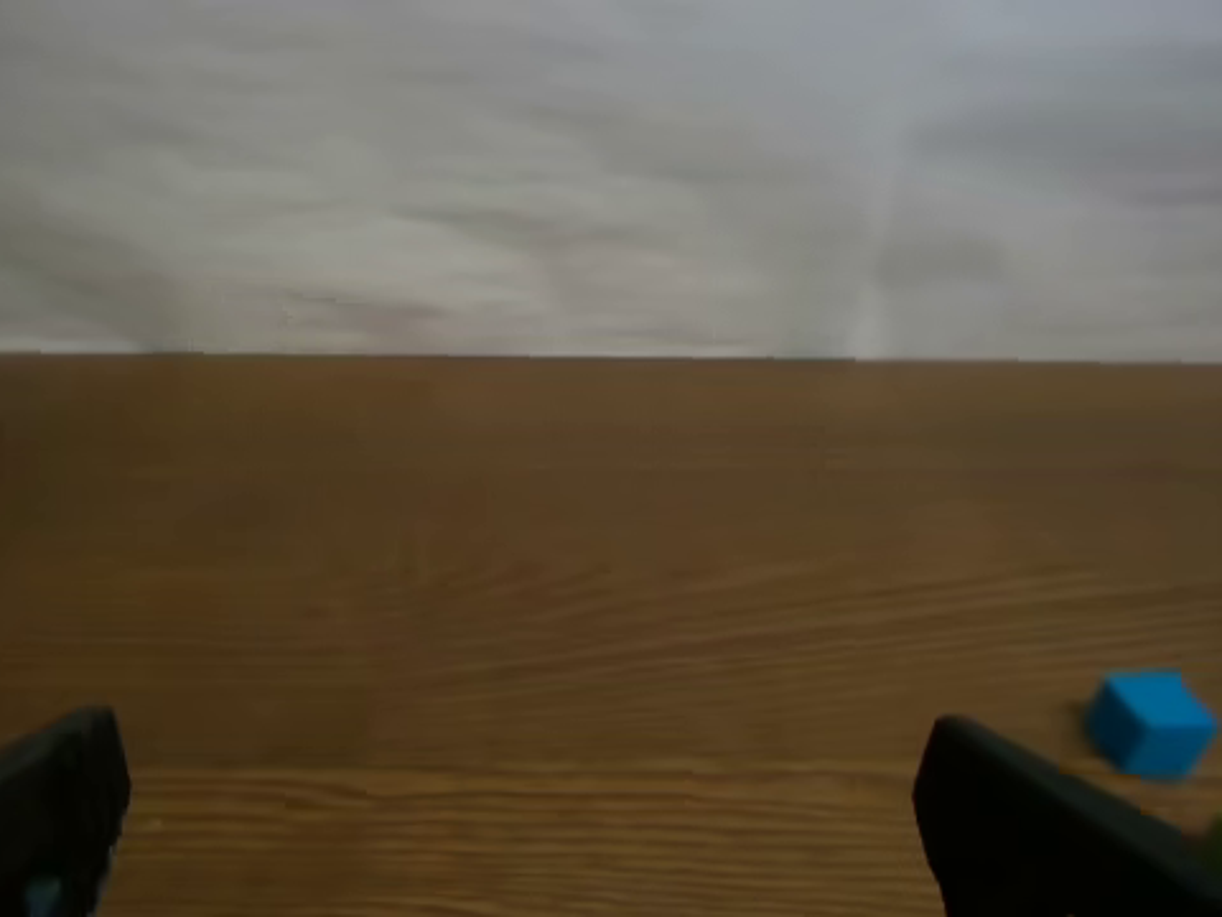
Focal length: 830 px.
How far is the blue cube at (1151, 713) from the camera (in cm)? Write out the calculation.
Actual span ~ 3.7 cm
Opposite edges: (1151, 673), (1151, 775)
Apparent span = 775 - 673 = 102 px
Depth = focal length * actual span / apparent span = 830 * 3.7 / 102 = 30.1 cm
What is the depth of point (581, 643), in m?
0.364
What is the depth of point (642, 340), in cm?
63.4
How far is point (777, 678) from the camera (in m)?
0.344
